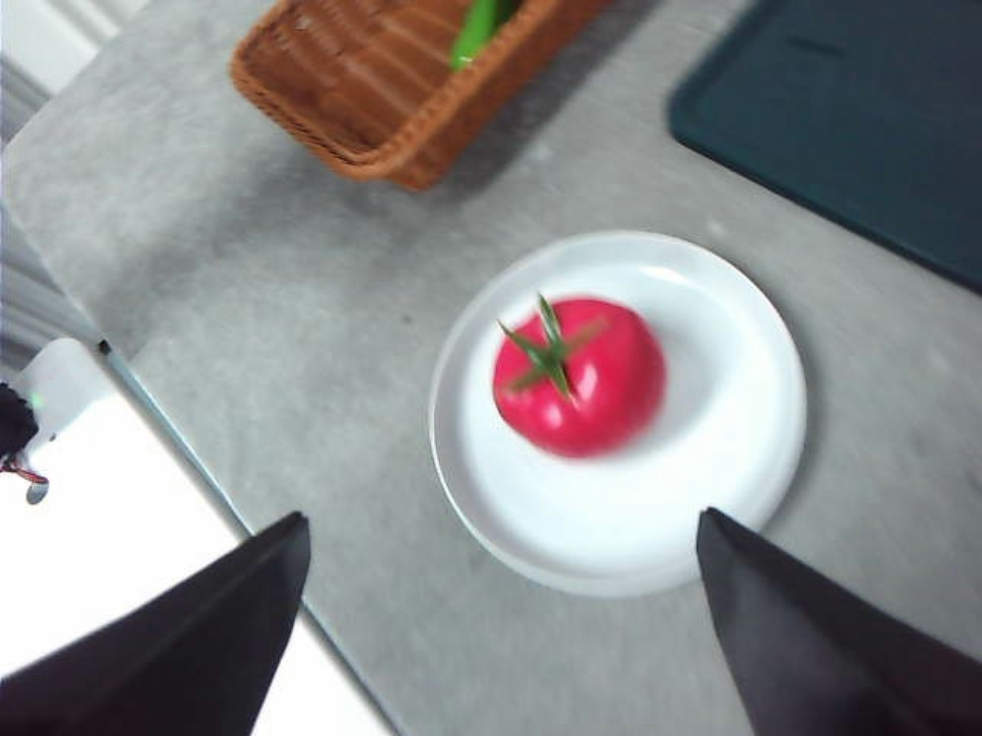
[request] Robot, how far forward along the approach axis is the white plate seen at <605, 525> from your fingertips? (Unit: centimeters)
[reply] 17.8 cm.
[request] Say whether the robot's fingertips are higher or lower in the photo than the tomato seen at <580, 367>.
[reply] Lower.
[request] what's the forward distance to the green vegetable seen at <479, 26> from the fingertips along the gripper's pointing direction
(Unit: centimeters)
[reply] 38.1 cm.
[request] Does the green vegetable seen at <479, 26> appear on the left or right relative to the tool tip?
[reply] Left.
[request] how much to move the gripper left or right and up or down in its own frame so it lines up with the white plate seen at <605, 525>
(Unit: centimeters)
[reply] Right 4.8 cm, down 11.9 cm.
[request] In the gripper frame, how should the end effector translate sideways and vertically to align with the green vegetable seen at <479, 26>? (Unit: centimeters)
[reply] Left 1.5 cm, up 11.3 cm.
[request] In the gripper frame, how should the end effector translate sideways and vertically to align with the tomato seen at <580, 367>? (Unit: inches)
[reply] Right 1.3 in, down 1.4 in.
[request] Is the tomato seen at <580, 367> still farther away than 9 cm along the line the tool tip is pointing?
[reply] Yes.
